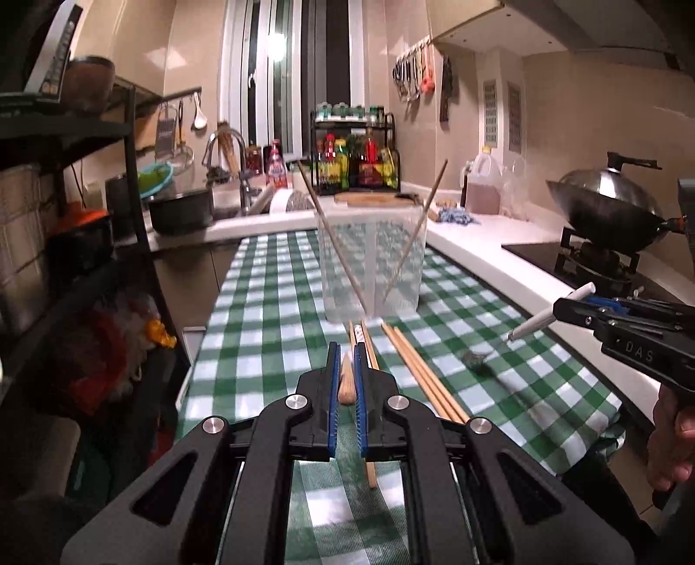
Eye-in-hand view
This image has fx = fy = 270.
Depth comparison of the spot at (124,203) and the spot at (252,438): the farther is the spot at (124,203).
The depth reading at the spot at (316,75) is 110.4cm.
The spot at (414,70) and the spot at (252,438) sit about 125.6cm from each other.
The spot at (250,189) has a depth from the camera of 107.5cm.
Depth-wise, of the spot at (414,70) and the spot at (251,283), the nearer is the spot at (251,283).
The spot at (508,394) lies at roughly 23.7cm from the camera.
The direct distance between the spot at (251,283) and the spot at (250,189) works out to 75.2cm.
